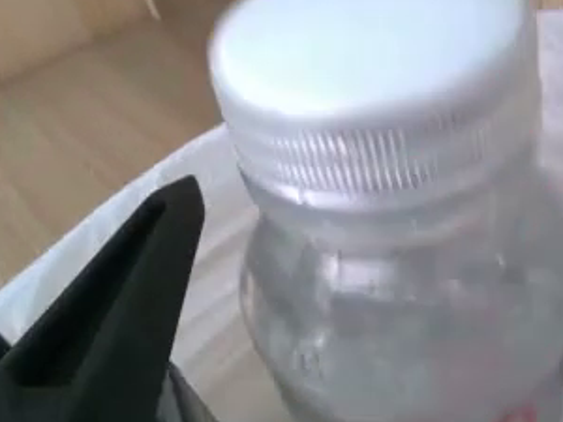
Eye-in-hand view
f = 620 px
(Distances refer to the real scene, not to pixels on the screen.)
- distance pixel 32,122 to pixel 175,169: 33.3 cm
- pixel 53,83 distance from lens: 54.2 cm
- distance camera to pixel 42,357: 8.5 cm
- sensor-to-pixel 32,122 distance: 50.0 cm
